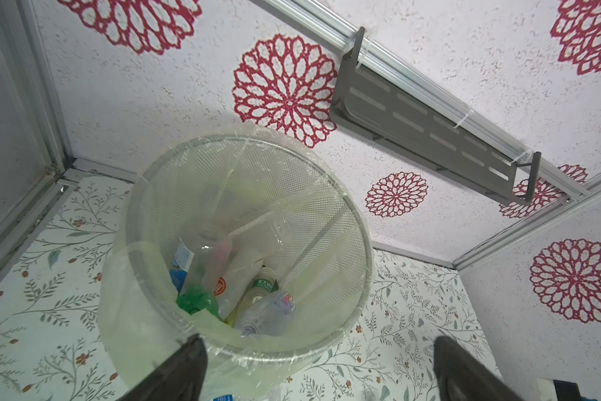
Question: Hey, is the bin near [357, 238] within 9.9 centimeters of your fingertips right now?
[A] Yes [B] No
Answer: [B]

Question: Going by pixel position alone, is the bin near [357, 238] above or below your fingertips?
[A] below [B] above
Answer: [B]

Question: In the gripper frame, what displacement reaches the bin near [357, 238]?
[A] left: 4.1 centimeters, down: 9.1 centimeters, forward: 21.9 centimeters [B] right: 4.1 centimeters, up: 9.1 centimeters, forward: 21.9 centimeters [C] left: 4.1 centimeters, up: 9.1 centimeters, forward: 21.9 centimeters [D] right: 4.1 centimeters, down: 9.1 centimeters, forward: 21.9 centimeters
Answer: [D]

